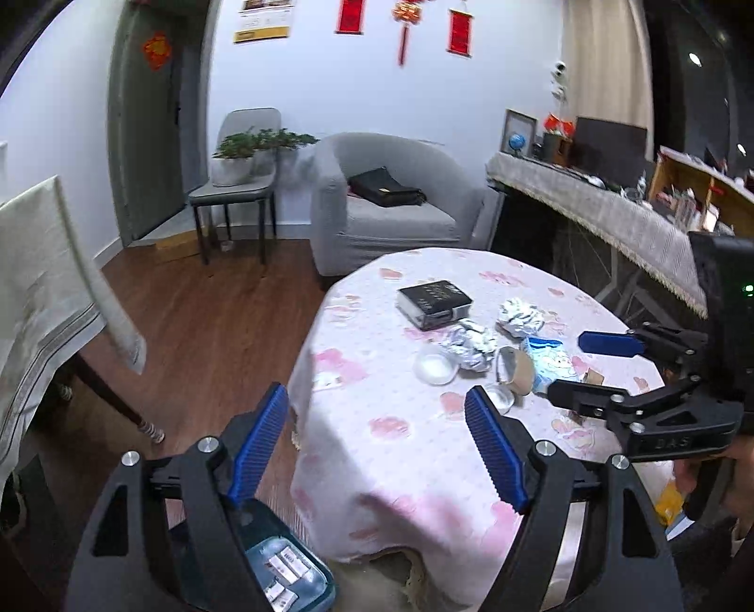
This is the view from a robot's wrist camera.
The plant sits 39.5 inches from the camera.
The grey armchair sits 46.9 inches from the camera.
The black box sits 11.9 inches from the camera.
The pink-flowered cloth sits 7.4 inches from the camera.
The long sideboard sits 30.5 inches from the camera.
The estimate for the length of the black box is 3.2 inches.
